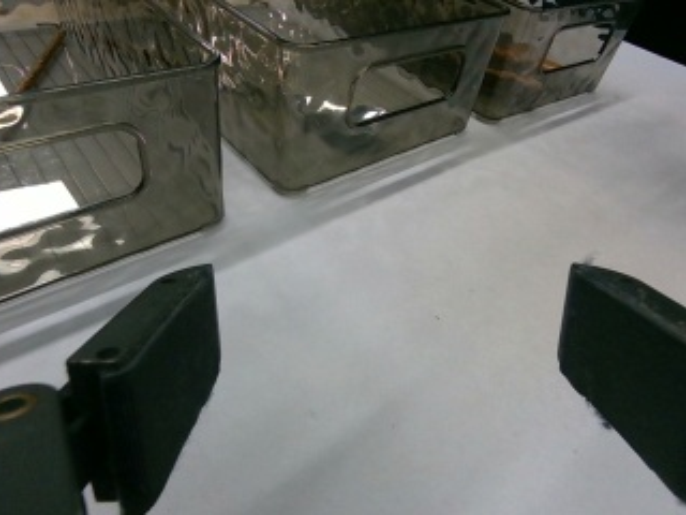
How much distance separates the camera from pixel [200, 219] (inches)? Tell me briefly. The camera is separated from pixel [200, 219] by 8.2 in.
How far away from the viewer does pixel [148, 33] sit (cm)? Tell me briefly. The estimated depth of pixel [148, 33] from the camera is 21.3 cm.
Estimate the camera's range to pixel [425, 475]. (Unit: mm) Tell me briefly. The z-distance from the camera to pixel [425, 475] is 147 mm.
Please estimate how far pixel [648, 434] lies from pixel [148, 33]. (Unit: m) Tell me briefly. The distance from pixel [648, 434] to pixel [148, 33] is 0.236 m.
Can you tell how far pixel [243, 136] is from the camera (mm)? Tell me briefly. From where the picture was taken, pixel [243, 136] is about 247 mm away.
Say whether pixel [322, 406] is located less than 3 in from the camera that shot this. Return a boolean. false
